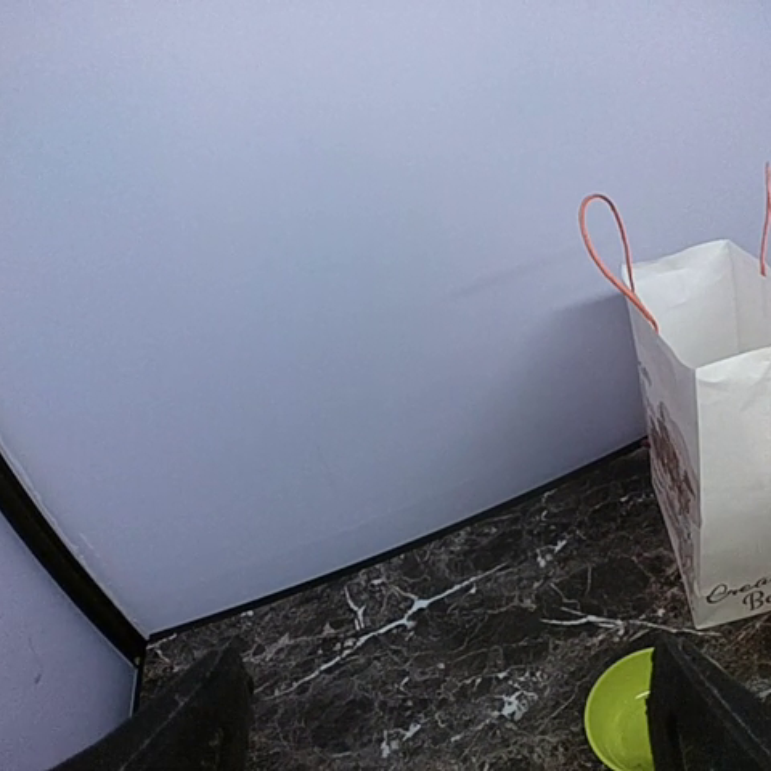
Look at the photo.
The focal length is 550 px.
Is a small rightward camera yaw a good way to centre the bag at pixel [744, 368]?
yes
From which side should air be blown at the lime-green bowl at pixel [615, 705] to move it toward the photo's middle, left or right?
right
